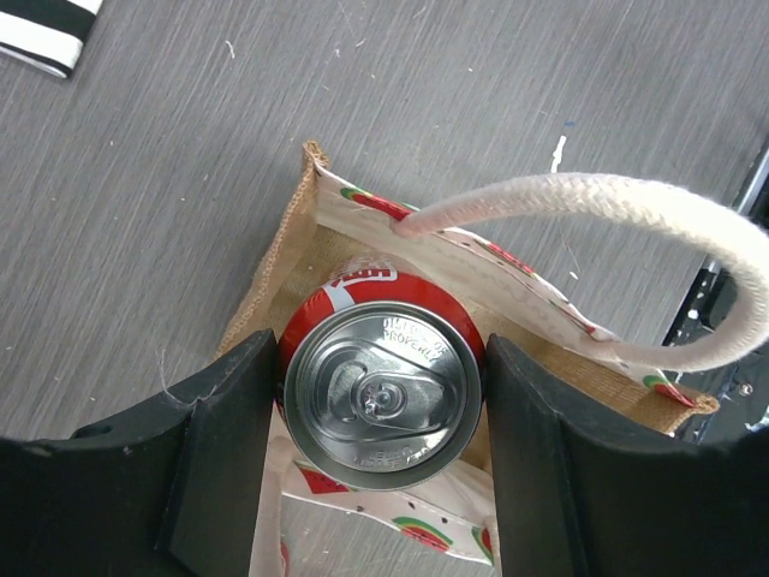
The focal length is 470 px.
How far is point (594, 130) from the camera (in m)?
0.356
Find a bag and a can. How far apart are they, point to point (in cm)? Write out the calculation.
Bag: pixel (436, 516), depth ≈ 22.3 cm
Can: pixel (380, 397), depth ≈ 12.6 cm
Offset in the image plane ≈ 8.3 cm
Depth offset = 22.3 − 12.6 = 9.7 cm
Straight-line distance = √(offset in the image plane² + depth offset²) = √(8.3² + 9.7²) = 12.8 cm
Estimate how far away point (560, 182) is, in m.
0.107
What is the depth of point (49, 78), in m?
0.303
